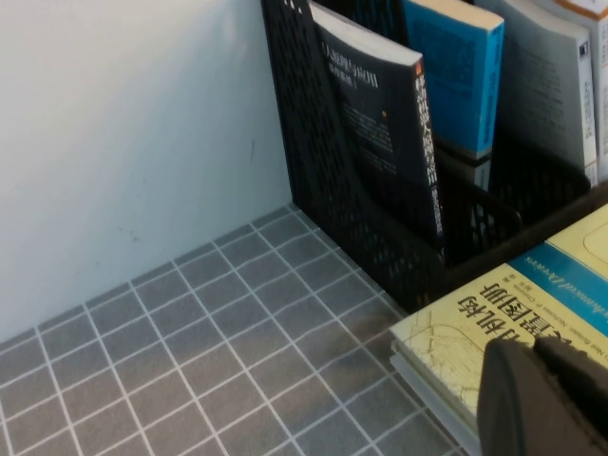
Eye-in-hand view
(1) the depth at the surface at [229, 376]?
A) 89 mm
B) 529 mm
C) 161 mm
D) 292 mm
Solution: B
(2) For this image, determine the depth of the surface at [397, 386].
A) 503 mm
B) 1013 mm
Solution: A
(3) If you stretched a string from the surface at [594, 340] straight to the surface at [397, 386], how long would it be?
A) 326 mm
B) 161 mm
Solution: B
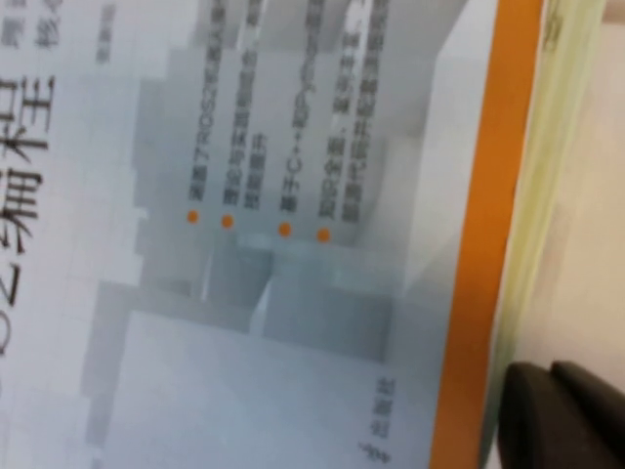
(4) the depth at the surface at [447, 150]?
A) 207 mm
B) 114 mm
C) 63 mm
D) 34 mm
Solution: B
(5) For this image, determine the depth of the surface at [431, 156].
A) 173 mm
B) 115 mm
Solution: B
(6) If you stretched a string from the surface at [554, 447] straight to the surface at [435, 223], how long would it be?
A) 27 mm
B) 46 mm
Solution: B
